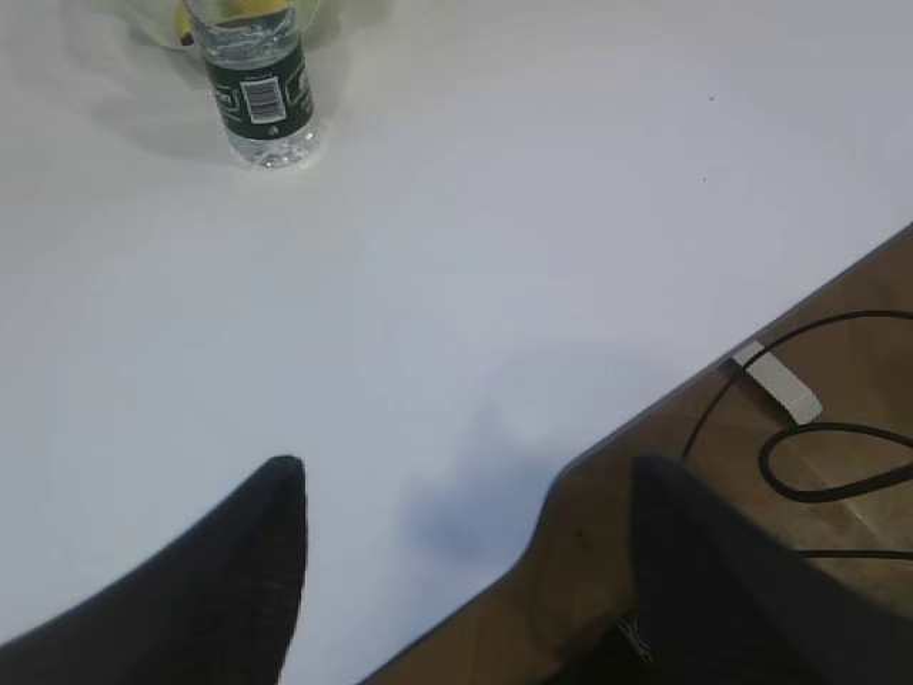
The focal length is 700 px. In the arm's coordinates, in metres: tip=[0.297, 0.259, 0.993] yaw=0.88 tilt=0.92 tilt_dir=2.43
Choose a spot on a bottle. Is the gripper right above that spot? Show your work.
Bottle: at (248, 39)
Going straight down, the gripper lands at: (446, 660)
Offset right in the image ~ -0.115 m
Offset up in the image ~ 0.298 m
Image right, in the arm's axes = (cos(yaw), sin(yaw)) = (cos(0.88), sin(0.88)) = (0.637, 0.771)
Image up, in the arm's axes = (-sin(yaw), cos(yaw)) = (-0.771, 0.637)
Move = offset right * image right + offset up * image up = -0.115 * (0.637, 0.771) + 0.298 * (-0.771, 0.637) = (-0.303, 0.101) m
Target = tip + move = (0.297, 0.259) + (-0.303, 0.101) = (-0.006, 0.360) m
Distance to move = sqrt((-0.303)**2 + 0.101**2) = 0.319 m
Lined up (within 0.02 m)? 0.319 >= 0.02, so no
